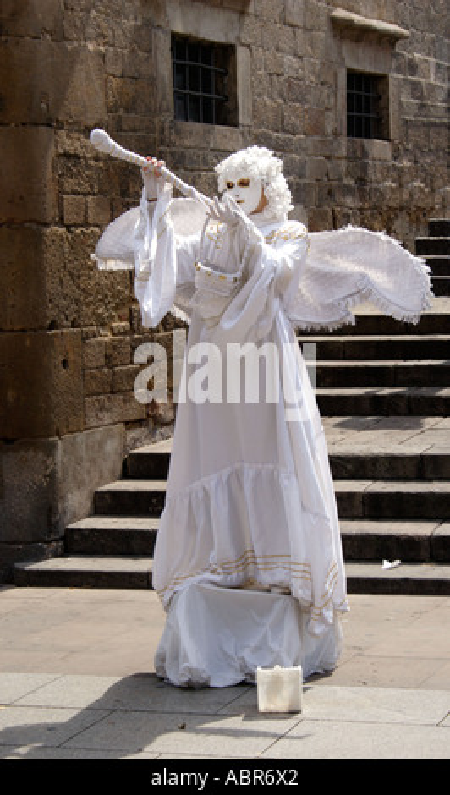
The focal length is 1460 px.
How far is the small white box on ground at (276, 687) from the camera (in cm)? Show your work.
Endpoints: (277, 665), (277, 714)
Real size ≈ 18.1 cm
Size in the image = 714 − 665 = 49 px
Depth = focal length × real size ÷ size in the image = 1460 × 18.1 ÷ 49 = 539.3 cm
